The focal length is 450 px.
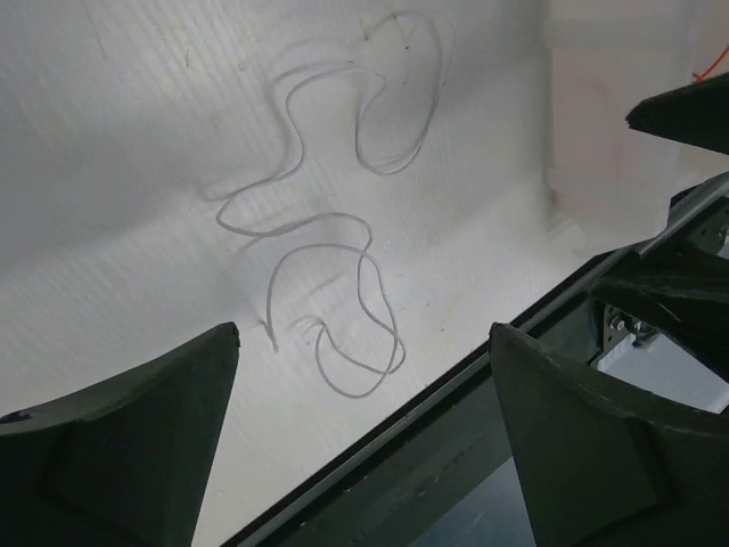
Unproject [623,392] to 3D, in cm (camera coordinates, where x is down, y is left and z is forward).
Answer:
(2.2, -5.0, 8.7)

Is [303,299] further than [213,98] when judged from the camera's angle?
Yes

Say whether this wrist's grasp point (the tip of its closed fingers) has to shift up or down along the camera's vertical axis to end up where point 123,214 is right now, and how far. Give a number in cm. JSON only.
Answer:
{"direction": "up", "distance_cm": 4.3}

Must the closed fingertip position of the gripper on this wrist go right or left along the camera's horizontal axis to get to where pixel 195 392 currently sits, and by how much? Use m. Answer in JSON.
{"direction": "left", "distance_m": 0.041}

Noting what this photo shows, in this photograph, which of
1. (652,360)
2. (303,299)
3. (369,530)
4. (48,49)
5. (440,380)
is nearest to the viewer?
(48,49)

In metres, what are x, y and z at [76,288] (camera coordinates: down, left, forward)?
(0.003, 0.116, 0.177)

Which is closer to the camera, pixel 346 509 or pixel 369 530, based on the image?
pixel 346 509

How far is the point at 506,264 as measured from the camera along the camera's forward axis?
317 millimetres

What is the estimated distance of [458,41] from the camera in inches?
8.71

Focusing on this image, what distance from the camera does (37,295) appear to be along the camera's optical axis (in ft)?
0.560

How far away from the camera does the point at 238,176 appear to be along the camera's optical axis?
0.632ft

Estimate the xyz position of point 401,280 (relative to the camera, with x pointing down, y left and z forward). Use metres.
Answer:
(0.000, -0.020, 0.270)

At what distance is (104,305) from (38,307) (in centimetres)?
2.3

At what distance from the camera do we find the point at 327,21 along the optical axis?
18.5 cm

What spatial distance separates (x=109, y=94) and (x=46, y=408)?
12.2 cm

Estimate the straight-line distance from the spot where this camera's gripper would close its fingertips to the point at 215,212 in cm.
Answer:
9.1

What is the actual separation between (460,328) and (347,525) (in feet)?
0.589

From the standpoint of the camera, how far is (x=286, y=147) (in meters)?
0.198

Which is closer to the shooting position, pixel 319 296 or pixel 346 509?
pixel 319 296

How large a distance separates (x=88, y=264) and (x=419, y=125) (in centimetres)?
16.5

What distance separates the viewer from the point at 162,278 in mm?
194

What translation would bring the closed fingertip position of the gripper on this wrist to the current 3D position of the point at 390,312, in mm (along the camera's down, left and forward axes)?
(3, -16, 126)

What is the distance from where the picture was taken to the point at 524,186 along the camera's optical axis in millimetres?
291

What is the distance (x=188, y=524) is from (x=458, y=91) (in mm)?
222

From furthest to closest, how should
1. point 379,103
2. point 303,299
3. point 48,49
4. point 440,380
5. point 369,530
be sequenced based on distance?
point 369,530 > point 440,380 > point 303,299 > point 379,103 > point 48,49

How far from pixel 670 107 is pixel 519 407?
14.7 cm

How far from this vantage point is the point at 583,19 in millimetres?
224
